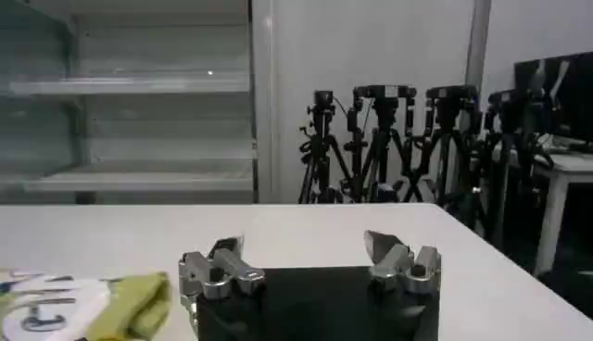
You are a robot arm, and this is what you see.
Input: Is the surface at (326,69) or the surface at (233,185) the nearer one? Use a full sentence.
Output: From the camera's viewpoint, the closer of the surface at (326,69) and the surface at (233,185) is the surface at (233,185).
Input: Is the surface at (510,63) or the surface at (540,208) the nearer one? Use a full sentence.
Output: From the camera's viewpoint, the closer of the surface at (510,63) and the surface at (540,208) is the surface at (540,208).
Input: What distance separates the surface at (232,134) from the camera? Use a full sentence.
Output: Looking through the camera, the surface at (232,134) is about 1.51 m away.
